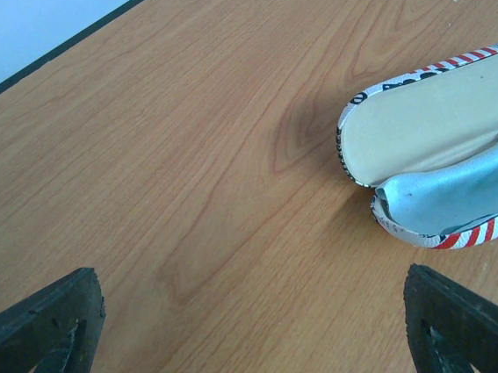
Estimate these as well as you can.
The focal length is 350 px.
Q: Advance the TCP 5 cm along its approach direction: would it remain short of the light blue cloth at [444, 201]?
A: yes
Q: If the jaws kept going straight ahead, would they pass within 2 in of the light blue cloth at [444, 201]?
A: no
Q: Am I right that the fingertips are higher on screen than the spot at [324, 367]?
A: yes
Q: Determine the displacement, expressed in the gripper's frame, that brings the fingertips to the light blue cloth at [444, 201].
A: right: 10.5 cm / down: 2.5 cm / forward: 8.9 cm
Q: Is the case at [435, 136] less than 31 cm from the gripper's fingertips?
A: yes
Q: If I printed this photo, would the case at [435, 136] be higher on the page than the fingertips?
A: yes
